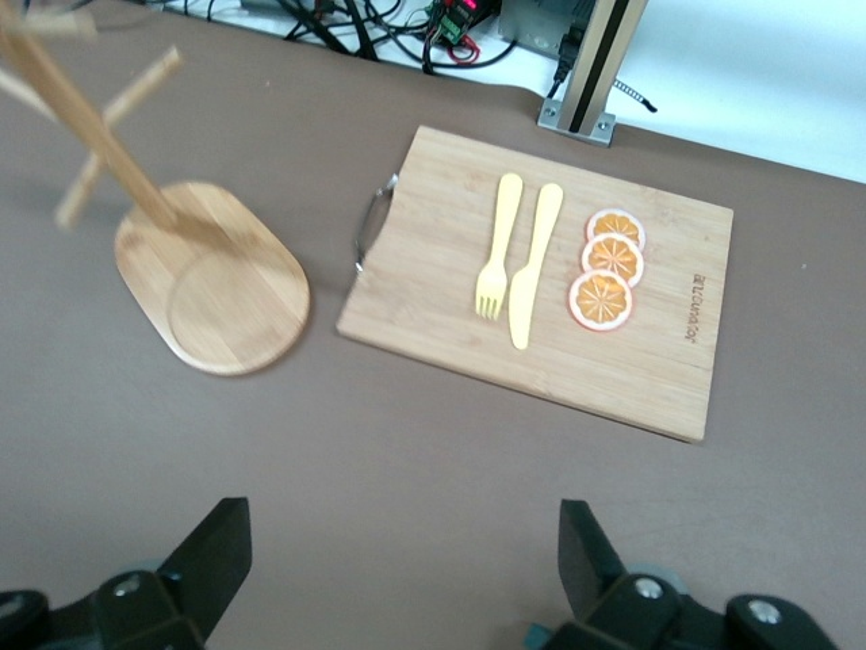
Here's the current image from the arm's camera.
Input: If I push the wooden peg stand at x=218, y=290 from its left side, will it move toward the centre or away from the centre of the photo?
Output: toward the centre
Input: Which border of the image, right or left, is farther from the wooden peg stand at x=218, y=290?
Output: right
